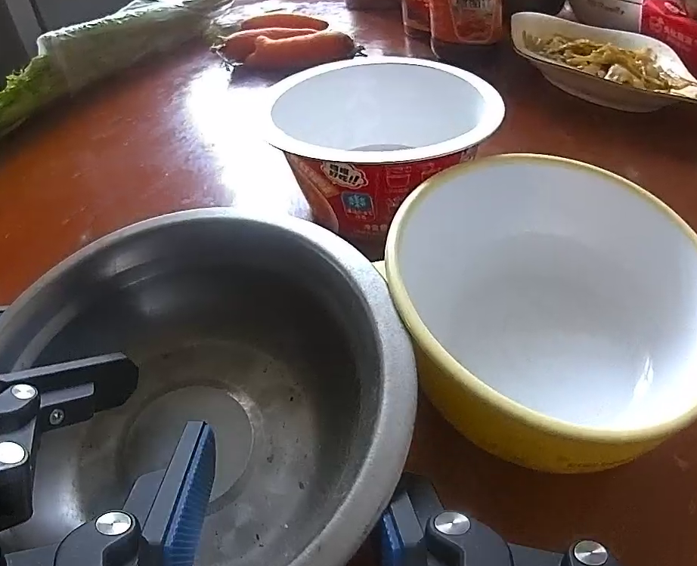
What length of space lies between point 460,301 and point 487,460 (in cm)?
5.5

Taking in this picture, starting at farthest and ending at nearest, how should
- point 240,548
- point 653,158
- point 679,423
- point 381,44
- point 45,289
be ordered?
point 381,44
point 653,158
point 45,289
point 240,548
point 679,423

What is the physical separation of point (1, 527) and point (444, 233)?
15.3 centimetres

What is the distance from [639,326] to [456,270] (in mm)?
71

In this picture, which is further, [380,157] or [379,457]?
[380,157]

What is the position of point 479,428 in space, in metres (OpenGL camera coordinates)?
(0.034, -0.036, -0.111)

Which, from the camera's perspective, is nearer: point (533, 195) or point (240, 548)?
point (240, 548)

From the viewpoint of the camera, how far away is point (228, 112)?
1.060 ft

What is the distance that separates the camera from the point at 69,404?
0.362ft

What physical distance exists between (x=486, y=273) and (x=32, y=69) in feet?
1.574

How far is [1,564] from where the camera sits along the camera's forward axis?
0.053m

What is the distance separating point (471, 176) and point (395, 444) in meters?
0.100

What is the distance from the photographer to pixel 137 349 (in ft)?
0.530

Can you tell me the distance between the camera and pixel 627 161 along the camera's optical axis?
0.244 meters

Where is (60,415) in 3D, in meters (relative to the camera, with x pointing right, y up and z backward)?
(-0.079, -0.036, -0.107)

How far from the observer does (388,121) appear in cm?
24.1

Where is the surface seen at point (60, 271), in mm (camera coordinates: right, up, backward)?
(-106, 6, -149)

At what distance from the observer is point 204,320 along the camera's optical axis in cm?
16.5

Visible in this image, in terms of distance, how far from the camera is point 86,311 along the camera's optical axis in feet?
0.510

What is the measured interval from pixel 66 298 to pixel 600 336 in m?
0.197

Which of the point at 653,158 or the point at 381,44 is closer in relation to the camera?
the point at 653,158

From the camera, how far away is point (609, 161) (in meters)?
0.245

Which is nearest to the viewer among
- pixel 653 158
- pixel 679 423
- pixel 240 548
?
pixel 679 423
